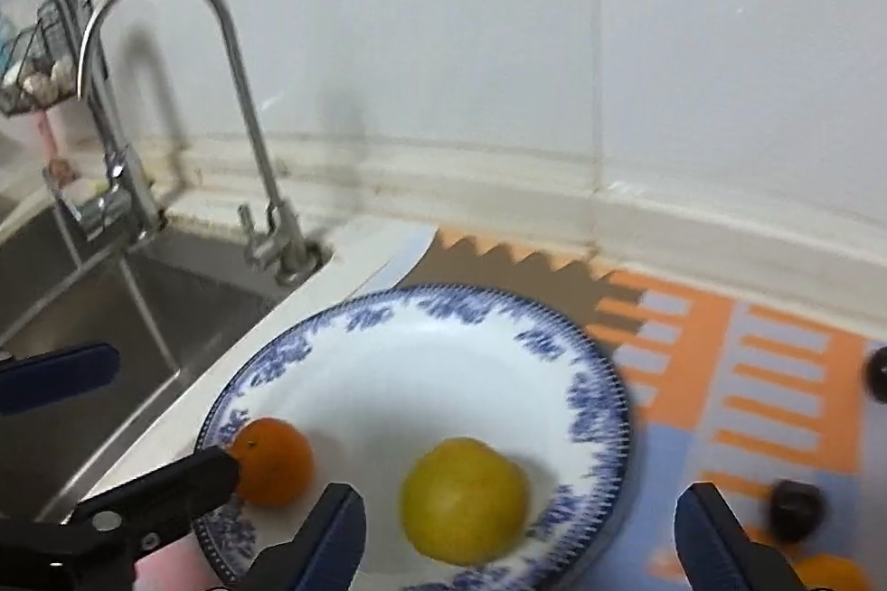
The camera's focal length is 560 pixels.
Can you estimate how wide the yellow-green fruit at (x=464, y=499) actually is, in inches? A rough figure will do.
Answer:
roughly 2 in
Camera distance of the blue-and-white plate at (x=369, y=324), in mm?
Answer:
roughly 320 mm
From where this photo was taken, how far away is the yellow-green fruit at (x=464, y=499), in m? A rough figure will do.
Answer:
roughly 0.19 m
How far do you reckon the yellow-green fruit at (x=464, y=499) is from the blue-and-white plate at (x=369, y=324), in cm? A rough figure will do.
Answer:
roughly 16 cm
